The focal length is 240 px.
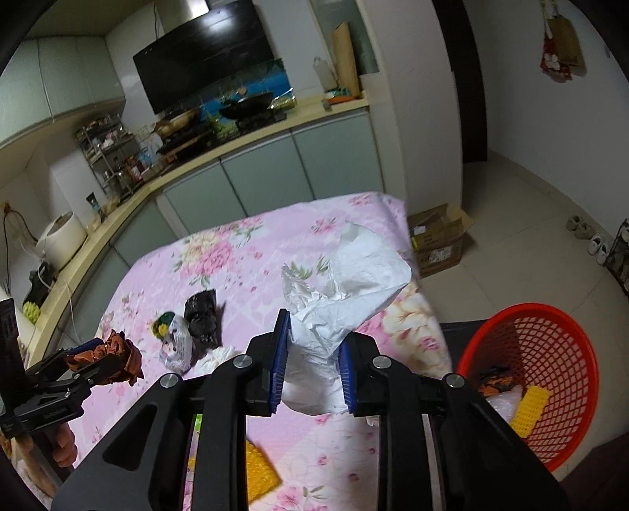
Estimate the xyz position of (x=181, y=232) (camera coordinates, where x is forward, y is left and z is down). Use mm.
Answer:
(1236, 748, -145)

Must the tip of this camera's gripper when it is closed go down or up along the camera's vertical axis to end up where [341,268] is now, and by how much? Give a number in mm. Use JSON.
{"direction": "up", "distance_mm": 32}

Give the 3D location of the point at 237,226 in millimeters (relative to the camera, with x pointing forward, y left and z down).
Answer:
(482, 155, -65)

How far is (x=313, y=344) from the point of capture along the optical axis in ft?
0.321

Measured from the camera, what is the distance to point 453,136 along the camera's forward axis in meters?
0.808

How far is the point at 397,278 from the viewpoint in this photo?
3.99 inches

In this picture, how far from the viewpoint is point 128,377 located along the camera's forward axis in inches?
6.20

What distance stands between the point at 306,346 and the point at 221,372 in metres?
0.041

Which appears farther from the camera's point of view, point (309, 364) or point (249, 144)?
point (249, 144)

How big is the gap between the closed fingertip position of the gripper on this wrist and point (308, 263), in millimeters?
219

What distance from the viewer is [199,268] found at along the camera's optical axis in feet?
1.383

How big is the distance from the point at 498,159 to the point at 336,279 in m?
2.475

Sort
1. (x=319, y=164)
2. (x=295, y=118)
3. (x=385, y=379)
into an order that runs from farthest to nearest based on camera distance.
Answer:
(x=319, y=164) → (x=295, y=118) → (x=385, y=379)

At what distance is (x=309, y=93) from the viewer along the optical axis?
4.328 ft

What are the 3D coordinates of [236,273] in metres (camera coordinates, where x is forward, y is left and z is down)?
(0.380, 0.123, 0.025)

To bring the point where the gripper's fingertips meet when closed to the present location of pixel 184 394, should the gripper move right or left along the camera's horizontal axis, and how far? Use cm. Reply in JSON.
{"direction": "left", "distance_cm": 4.4}

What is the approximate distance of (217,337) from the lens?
0.294 meters

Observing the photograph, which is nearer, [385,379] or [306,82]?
[385,379]

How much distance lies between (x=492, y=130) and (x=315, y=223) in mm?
2282

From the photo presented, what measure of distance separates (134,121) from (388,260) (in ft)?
6.257

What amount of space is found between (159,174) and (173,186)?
0.786 ft

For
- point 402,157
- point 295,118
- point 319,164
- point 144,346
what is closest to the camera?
point 144,346

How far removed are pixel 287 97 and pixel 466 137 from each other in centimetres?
156.5

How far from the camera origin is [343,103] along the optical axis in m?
0.938

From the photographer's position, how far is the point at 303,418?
0.190 meters

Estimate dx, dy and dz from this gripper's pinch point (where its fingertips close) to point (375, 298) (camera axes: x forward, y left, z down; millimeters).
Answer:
(-35, -24, -20)

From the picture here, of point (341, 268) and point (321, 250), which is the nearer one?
point (341, 268)
